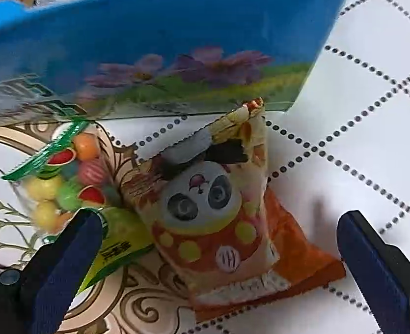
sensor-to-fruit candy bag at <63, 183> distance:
16 cm.
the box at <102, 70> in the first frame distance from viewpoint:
10 cm.
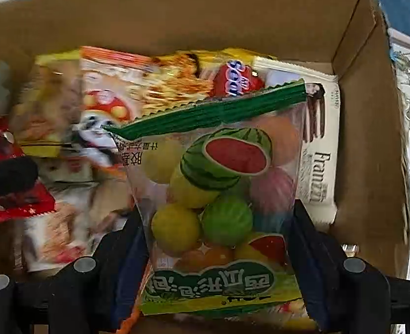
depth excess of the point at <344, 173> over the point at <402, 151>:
7 cm.
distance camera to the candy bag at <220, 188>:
10 cm.
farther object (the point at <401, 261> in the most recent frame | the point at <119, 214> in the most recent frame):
The point at <119, 214> in the most recent frame.
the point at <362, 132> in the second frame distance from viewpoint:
18 cm.
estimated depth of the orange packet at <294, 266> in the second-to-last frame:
13 cm.
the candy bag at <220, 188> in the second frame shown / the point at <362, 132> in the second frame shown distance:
13 cm.
